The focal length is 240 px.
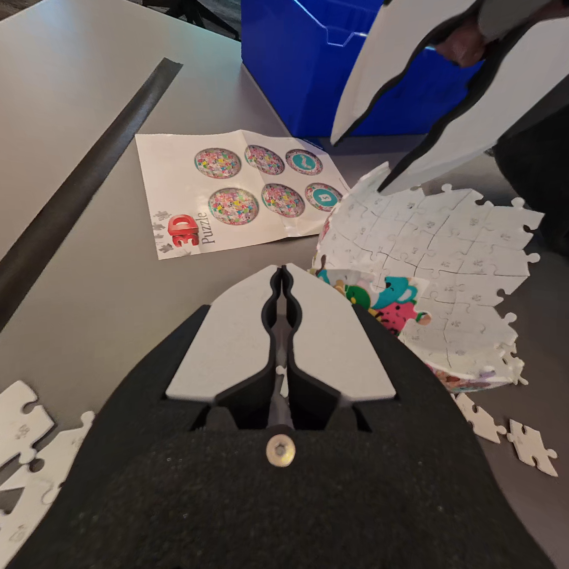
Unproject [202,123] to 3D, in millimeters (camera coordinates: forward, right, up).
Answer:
(266, -91, 180)

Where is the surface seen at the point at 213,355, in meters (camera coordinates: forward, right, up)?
(0.074, -0.022, -0.022)

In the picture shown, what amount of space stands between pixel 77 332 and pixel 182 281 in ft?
0.218

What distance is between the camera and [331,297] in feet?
0.327

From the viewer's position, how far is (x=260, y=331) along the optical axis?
0.083 metres

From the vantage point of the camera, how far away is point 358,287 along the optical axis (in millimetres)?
106

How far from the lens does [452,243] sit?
0.169m

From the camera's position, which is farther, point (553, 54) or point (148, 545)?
point (553, 54)

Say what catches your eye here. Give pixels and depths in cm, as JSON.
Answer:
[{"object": "table", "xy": [77, 123], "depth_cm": 22.0}]

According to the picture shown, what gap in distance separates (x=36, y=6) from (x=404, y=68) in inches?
18.28

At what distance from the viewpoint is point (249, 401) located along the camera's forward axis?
0.070 meters

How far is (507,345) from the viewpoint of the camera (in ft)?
0.447

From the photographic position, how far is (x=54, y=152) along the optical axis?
0.653 ft

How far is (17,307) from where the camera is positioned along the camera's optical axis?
14.1 cm

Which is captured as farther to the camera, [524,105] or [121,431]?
[524,105]

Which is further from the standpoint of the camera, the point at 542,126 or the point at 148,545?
the point at 542,126

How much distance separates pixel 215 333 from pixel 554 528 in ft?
0.851

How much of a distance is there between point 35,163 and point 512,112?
1.026 feet
